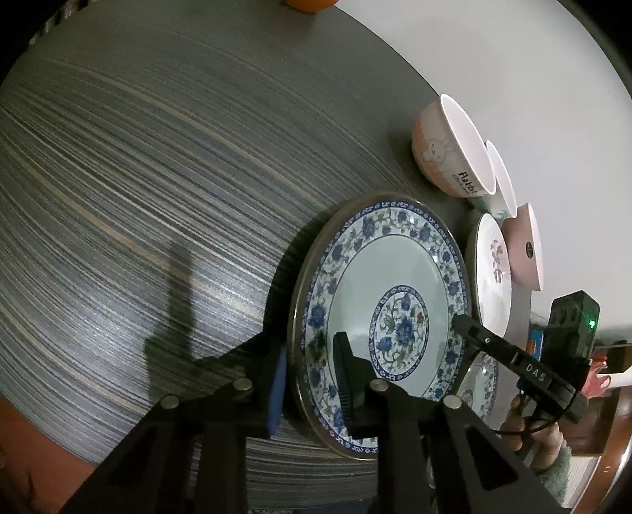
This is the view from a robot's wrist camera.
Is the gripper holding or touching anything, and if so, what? One of its jaws is at the large plate with the blue floral pattern, which sits between the jaws at its edge.
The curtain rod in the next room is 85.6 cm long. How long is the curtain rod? 85.6 cm
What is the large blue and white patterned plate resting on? It is resting on a dark grey striped round tabletop.
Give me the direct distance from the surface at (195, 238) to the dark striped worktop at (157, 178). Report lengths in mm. 46
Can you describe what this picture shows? A dark gripper reaches toward a blue and white floral plate on a grey striped round table, with several bowls and other dishes to the right and a person's hand near another dark device.
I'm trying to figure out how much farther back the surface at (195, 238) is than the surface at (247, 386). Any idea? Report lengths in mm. 46
